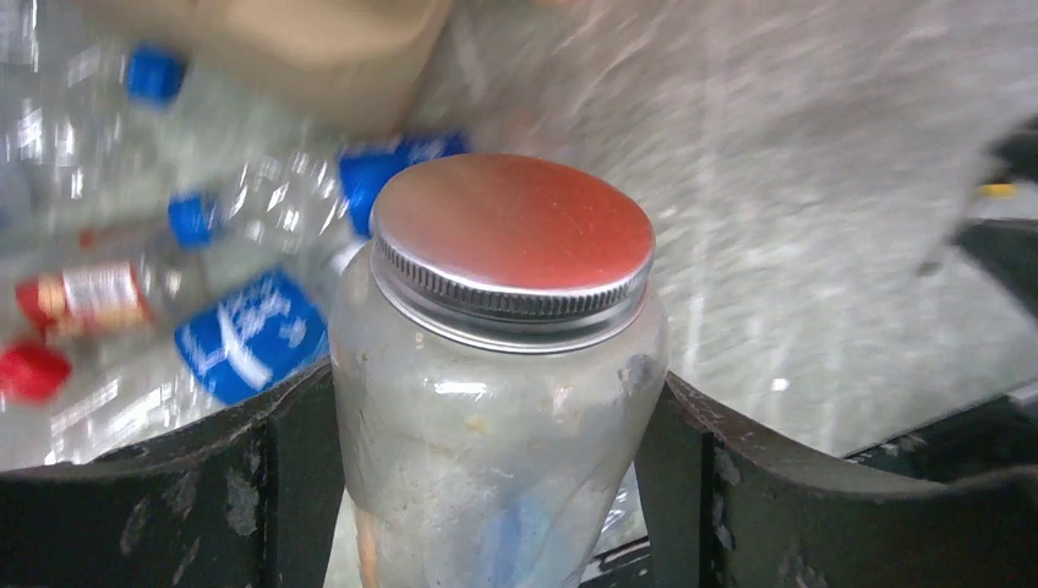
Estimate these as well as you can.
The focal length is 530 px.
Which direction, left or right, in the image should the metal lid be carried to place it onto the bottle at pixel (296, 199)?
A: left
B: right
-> A
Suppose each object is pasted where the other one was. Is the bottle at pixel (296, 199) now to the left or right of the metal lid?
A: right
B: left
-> A
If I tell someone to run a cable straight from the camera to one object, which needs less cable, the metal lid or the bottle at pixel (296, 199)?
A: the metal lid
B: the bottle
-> A
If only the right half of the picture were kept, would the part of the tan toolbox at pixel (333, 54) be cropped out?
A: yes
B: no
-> A
